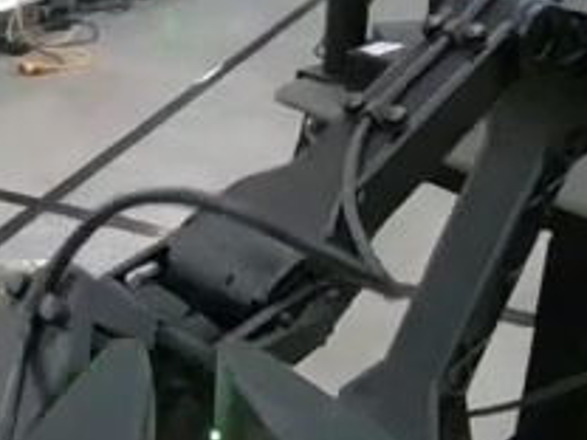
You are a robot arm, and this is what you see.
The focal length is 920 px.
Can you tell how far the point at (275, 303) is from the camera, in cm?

38.1 centimeters

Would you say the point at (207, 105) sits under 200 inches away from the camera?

Yes

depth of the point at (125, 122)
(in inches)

135.8 inches

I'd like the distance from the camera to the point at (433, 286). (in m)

0.572 meters

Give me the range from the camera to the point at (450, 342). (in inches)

22.1 inches

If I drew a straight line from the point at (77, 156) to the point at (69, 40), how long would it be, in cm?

128.1 centimeters

